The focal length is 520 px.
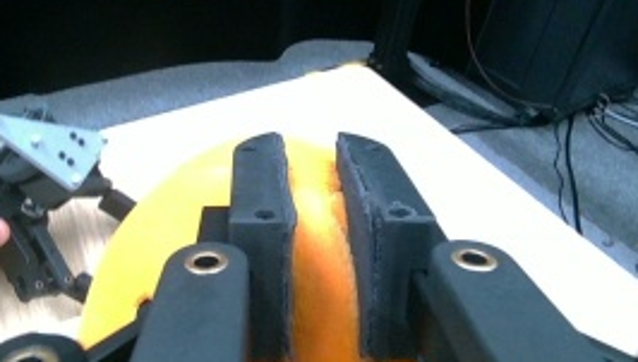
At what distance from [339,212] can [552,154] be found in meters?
1.749

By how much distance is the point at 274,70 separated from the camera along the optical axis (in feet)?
5.559

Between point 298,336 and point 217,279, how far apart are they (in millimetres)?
26

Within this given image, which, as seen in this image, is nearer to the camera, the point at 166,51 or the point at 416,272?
the point at 416,272

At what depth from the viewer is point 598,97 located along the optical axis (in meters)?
1.796

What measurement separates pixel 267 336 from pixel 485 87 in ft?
5.972

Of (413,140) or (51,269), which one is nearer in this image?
(51,269)

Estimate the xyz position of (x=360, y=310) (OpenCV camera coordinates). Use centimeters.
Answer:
(0.6, 2.0, 8.6)

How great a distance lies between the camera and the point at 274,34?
5.109ft

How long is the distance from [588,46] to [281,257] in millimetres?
1656

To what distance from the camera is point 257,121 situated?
578 mm

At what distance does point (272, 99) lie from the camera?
0.612 metres

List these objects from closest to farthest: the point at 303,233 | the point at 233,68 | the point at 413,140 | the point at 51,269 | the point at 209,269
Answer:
1. the point at 209,269
2. the point at 303,233
3. the point at 51,269
4. the point at 413,140
5. the point at 233,68

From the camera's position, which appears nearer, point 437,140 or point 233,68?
point 437,140

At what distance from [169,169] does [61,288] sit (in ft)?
0.594

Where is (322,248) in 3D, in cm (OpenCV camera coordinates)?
(0.0, 1.1, 8.9)

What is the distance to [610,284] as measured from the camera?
47.6cm

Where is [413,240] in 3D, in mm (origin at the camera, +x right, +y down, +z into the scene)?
(13, 9, 79)

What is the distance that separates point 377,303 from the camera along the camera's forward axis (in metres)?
0.081

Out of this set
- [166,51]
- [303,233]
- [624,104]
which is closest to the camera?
[303,233]

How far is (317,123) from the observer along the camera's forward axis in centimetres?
58.9

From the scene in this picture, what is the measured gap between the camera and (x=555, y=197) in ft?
5.070

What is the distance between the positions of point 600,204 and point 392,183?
1.646 metres
